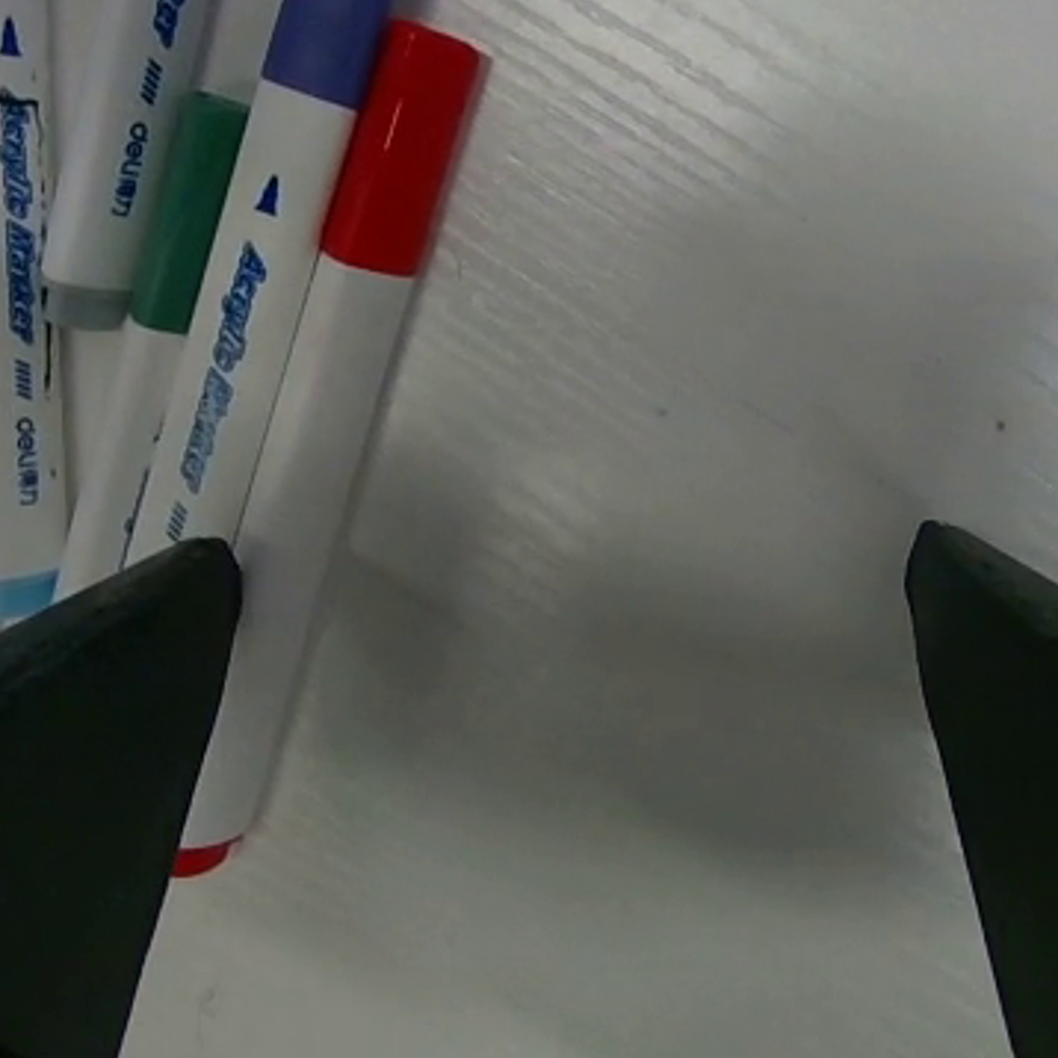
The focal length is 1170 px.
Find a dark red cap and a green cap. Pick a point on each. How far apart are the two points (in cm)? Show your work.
Dark red cap: pixel (406, 140), depth ≈ 14.5 cm
Green cap: pixel (208, 134), depth ≈ 14.7 cm
Offset in the image plane ≈ 2.5 cm
Depth offset = 14.7 − 14.5 = 0.2 cm
Total distance = √(offset in the image plane² + depth offset²) = √(2.5² + 0.2²) = 2.5 cm
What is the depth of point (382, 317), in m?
0.153
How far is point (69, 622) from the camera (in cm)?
11.1
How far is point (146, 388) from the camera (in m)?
0.153
